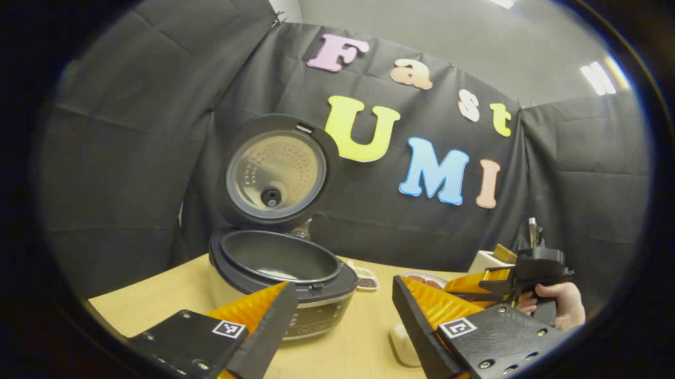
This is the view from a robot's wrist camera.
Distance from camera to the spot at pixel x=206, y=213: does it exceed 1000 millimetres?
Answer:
No.
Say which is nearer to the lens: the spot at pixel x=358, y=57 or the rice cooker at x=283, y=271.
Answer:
The rice cooker at x=283, y=271.
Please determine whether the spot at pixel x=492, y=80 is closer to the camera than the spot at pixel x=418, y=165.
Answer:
No.
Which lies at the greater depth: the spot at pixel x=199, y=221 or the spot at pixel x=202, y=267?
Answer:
The spot at pixel x=199, y=221.
